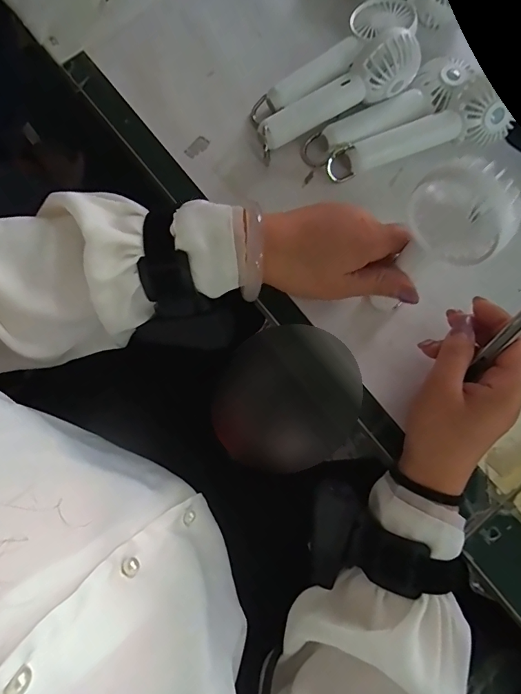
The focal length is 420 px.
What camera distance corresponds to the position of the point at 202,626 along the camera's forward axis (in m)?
0.225

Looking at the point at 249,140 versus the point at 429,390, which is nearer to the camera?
the point at 429,390

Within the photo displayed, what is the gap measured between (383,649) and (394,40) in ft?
1.419

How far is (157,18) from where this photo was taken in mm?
403

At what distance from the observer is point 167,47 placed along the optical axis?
1.299 feet

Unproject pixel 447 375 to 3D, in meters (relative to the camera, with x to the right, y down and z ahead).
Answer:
(0.126, 0.019, 0.285)

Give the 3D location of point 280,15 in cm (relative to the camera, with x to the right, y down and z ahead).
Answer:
(1.9, -31.8, 40.6)

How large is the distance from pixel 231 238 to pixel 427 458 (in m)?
0.195

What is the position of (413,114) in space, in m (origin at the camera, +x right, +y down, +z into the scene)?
(0.132, -0.201, 0.367)

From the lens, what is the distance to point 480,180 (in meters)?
0.222

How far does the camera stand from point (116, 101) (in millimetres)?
391

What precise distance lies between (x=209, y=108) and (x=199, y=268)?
0.189 meters

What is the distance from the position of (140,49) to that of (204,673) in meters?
0.482

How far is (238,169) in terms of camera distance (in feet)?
1.232

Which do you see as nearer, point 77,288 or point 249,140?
point 77,288

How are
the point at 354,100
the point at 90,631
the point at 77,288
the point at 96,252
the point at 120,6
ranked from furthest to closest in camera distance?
the point at 120,6
the point at 354,100
the point at 77,288
the point at 96,252
the point at 90,631

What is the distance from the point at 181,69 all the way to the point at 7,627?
1.408ft

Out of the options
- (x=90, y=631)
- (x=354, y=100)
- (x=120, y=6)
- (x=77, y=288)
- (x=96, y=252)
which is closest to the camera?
(x=90, y=631)

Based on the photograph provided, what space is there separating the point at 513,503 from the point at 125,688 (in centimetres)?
29.2

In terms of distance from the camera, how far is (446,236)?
0.253 meters

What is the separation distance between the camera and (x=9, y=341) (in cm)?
29.4

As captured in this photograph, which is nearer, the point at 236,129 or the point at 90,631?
the point at 90,631

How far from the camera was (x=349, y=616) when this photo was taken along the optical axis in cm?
28.6
